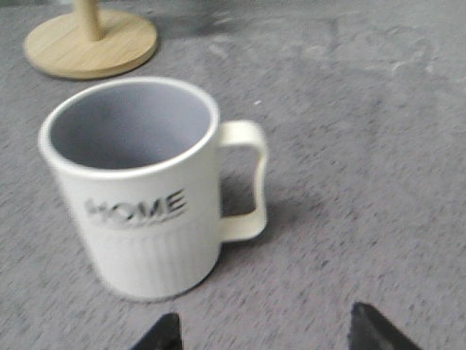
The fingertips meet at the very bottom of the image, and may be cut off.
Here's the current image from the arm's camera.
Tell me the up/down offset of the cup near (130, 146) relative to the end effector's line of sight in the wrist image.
up: 1.6 centimeters
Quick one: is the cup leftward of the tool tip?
yep
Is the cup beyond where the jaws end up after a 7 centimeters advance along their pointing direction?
yep
